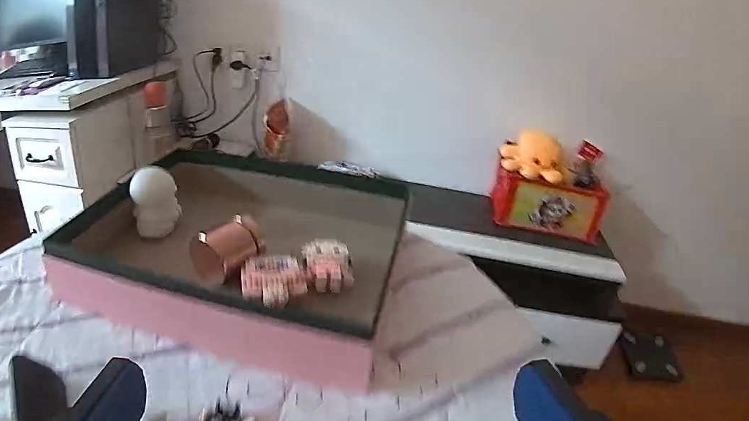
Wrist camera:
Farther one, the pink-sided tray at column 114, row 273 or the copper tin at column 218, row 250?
copper tin

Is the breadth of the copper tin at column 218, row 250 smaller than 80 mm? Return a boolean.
True

